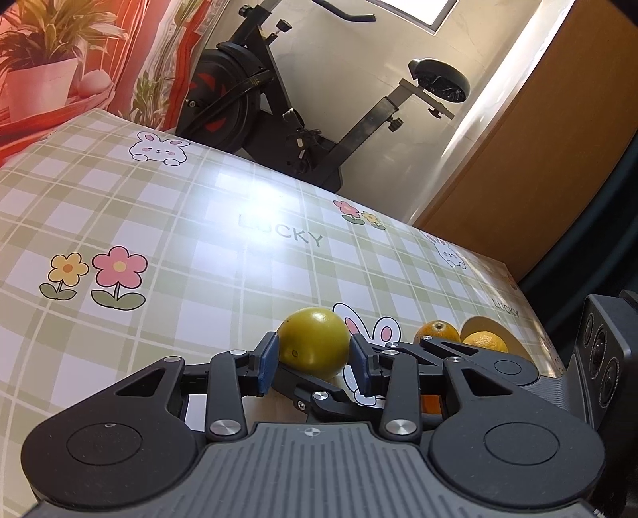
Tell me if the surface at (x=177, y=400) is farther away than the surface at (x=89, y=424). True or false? true
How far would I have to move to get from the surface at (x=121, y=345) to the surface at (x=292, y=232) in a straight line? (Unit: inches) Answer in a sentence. Measured point to point, the surface at (x=121, y=345) and the surface at (x=292, y=232) are 7.6in apart.
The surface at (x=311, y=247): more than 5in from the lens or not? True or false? true
